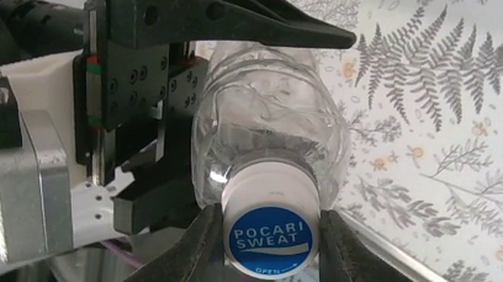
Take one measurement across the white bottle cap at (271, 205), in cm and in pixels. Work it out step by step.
Physical size ≈ 3.5 cm
Edges: (271, 161), (271, 278)
Size in the image = 278 − 161 = 117 px
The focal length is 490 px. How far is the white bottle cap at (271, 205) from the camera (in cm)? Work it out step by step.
Depth = focal length × physical size / size in the image = 490 × 3.5 / 117 = 14.7 cm
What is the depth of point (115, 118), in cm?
20.5
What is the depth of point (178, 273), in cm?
9.1
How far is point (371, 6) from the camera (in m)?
0.45
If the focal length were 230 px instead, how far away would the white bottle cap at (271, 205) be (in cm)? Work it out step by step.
Depth = focal length × physical size / size in the image = 230 × 3.5 / 117 = 6.9 cm
